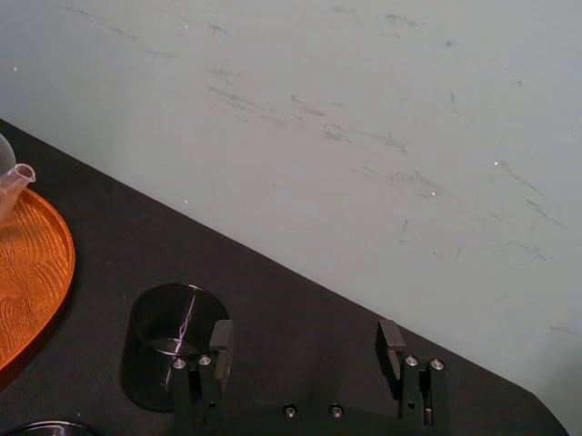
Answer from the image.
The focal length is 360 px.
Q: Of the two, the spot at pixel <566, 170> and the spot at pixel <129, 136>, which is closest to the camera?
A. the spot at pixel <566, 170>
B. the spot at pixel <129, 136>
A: A.
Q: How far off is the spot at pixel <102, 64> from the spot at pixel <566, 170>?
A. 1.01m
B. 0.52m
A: B.
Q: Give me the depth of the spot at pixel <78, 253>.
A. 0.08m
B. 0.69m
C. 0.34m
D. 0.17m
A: C.
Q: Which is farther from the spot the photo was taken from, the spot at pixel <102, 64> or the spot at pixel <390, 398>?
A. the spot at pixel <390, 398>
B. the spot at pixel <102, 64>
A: B.
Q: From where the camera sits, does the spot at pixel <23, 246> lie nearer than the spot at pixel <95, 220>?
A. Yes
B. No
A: A.
